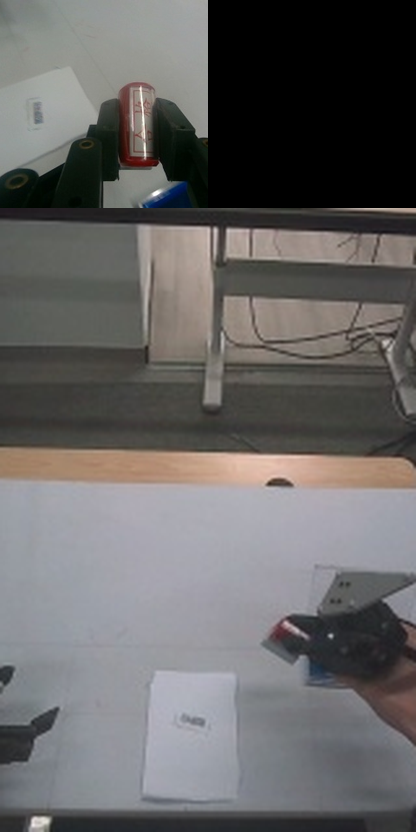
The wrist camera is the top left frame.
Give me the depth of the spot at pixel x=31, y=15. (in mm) Looks like 338 mm.
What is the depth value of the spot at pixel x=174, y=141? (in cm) It's 7.1 cm away.
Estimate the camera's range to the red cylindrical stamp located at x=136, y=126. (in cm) The camera is 8.8 cm from the red cylindrical stamp located at x=136, y=126.
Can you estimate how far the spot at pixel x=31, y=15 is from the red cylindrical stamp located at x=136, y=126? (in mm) roughly 331 mm
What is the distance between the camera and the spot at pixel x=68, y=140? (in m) It's about 0.216 m away.
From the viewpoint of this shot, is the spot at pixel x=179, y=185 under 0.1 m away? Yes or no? No
